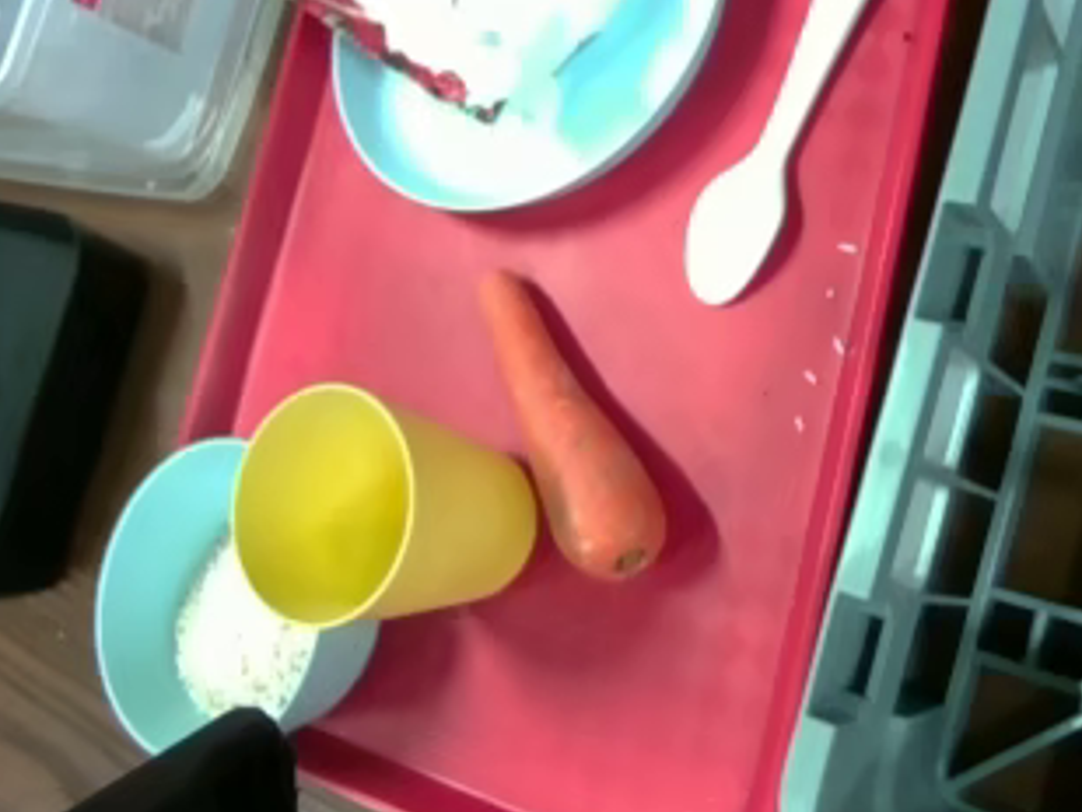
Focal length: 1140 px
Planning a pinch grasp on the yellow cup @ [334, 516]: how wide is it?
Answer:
9.2 cm
